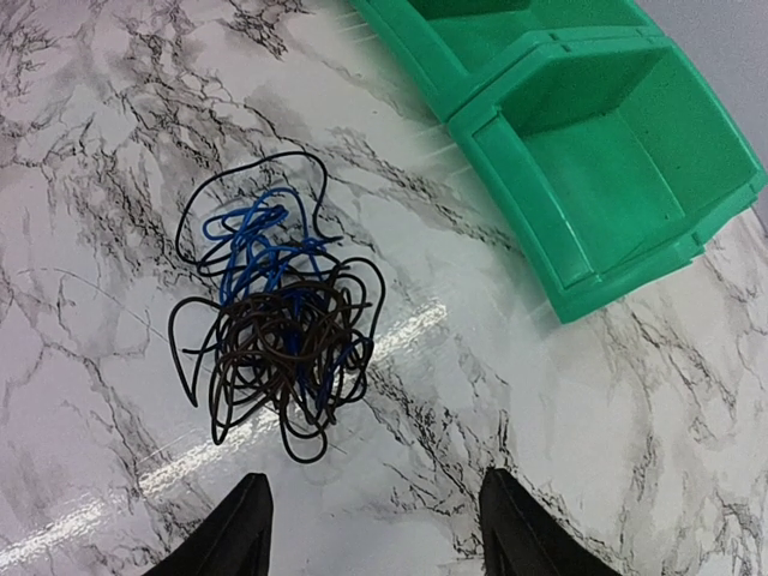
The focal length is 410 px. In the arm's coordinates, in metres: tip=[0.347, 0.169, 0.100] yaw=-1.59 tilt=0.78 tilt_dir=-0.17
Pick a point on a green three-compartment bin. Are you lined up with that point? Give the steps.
Green three-compartment bin: pixel (612, 159)
Spot straight below the gripper: (349, 459)
Error right in the image ≈ 0.183 m
Error up in the image ≈ 0.181 m
Image right, in the arm's axes = (cos(yaw), sin(yaw)) = (cos(-1.59), sin(-1.59)) = (-0.019, -1.000)
Image up, in the arm's axes = (-sin(yaw), cos(yaw)) = (1.000, -0.019)
Move = error right × image right + error up × image up = 0.183 × (-0.019, -1.000) + 0.181 × (1.000, -0.019) = (0.178, -0.186) m
New position = tip + move = (0.347, 0.169) + (0.178, -0.186) = (0.525, -0.017) m
Length of the move = √(0.178² + (-0.186)²) = 0.257 m
Lined up (within 0.02 m)? 0.257 ≥ 0.02, so no
